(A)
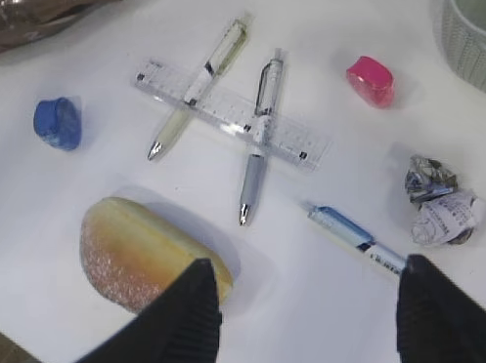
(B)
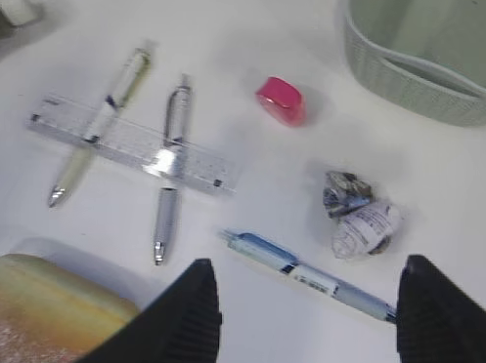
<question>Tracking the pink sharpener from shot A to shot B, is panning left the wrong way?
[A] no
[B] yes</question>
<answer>A</answer>
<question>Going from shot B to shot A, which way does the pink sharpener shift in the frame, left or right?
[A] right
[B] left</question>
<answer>A</answer>
